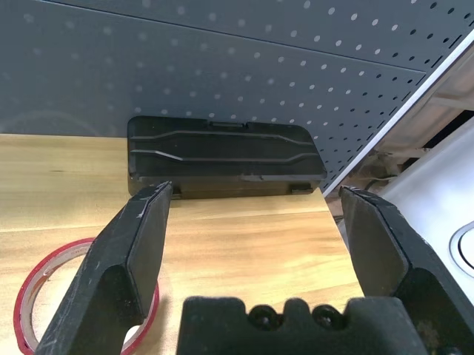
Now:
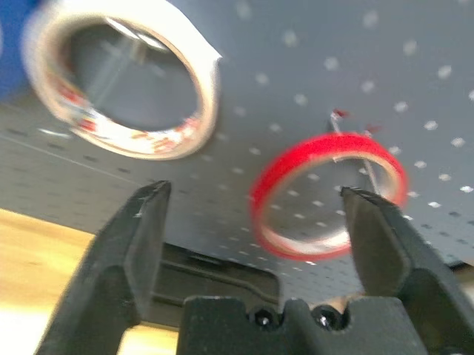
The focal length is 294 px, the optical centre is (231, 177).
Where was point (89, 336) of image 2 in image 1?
on the gripper
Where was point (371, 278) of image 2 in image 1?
on the gripper
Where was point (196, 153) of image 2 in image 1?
out of view
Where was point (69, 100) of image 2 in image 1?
out of view
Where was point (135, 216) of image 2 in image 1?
on the gripper
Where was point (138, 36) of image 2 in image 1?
out of view
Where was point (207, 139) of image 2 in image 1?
out of view
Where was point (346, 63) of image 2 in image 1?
out of view
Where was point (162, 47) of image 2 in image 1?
out of view
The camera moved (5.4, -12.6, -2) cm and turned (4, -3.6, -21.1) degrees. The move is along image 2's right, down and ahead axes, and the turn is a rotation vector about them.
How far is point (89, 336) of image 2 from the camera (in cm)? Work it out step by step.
In image 1: it moves with the camera, so can't triangulate
Depth ≈ 6.6 cm
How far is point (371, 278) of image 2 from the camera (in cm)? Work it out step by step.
In image 1: it moves with the camera, so can't triangulate
Depth ≈ 9.6 cm
